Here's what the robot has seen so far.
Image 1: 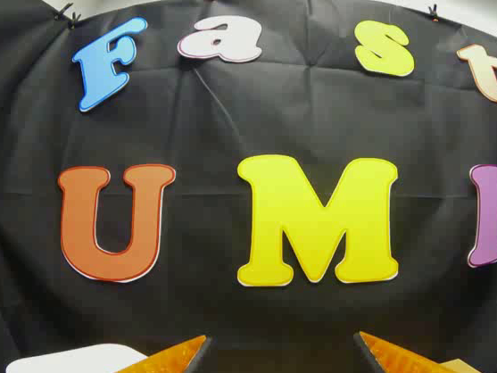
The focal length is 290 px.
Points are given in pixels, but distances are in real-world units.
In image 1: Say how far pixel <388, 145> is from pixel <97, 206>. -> About 26.3 inches.
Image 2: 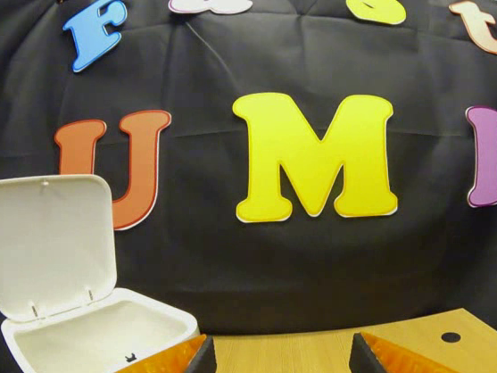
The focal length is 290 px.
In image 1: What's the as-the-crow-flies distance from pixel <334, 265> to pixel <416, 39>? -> About 30.8 inches.
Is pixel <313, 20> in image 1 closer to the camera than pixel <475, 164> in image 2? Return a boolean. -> False
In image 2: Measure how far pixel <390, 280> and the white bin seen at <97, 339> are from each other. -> About 23.5 inches.
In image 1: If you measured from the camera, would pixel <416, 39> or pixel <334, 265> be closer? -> Pixel <334, 265>.
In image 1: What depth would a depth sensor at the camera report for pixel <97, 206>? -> About 22.9 inches.
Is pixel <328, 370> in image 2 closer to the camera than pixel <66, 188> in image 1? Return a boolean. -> True
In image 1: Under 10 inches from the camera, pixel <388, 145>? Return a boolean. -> False
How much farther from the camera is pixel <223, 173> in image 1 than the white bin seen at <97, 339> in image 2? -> 12.1 inches.
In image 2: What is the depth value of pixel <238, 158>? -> About 22.9 inches.
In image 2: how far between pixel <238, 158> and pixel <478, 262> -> About 26.7 inches.
